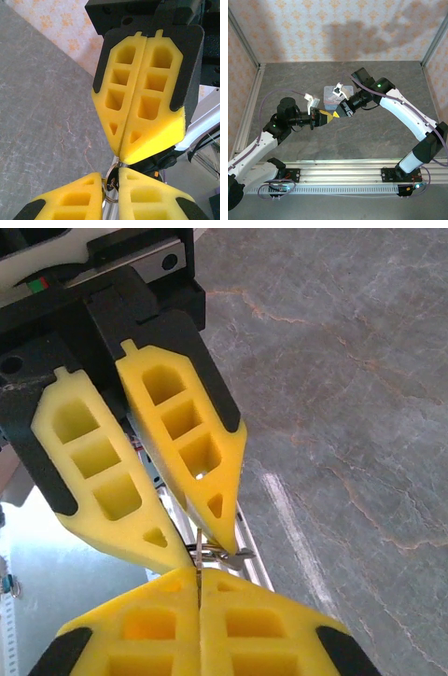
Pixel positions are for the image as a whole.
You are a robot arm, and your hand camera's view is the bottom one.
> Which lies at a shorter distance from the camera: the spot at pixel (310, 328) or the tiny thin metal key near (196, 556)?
The tiny thin metal key near (196, 556)
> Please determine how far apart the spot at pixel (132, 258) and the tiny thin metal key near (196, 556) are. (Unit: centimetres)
9.7 centimetres
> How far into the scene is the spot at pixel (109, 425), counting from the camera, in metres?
0.098 metres
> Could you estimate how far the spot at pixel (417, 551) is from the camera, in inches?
11.8 inches
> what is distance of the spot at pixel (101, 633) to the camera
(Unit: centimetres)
6.1 centimetres
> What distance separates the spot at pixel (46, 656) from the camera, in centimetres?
5.5 centimetres
